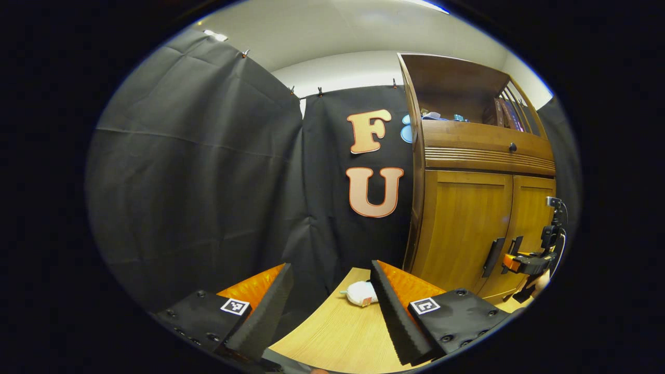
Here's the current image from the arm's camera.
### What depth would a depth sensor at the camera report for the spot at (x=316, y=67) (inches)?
48.3 inches

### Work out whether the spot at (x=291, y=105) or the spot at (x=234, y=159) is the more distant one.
the spot at (x=291, y=105)

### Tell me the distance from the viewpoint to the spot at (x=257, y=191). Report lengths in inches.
28.3 inches

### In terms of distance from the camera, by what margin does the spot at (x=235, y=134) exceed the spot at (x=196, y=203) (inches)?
6.8 inches

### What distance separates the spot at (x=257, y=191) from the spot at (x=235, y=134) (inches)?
12.3 inches

